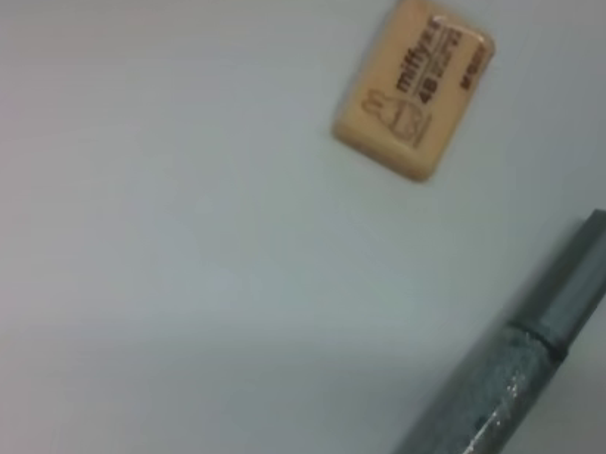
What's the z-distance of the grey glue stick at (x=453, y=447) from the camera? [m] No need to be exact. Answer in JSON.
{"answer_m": 0.17}
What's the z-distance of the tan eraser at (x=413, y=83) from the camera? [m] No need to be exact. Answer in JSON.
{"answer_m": 0.18}
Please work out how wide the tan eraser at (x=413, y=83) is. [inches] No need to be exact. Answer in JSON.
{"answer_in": 1}
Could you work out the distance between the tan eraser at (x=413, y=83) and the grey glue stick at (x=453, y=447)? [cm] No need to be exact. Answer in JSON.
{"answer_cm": 7}
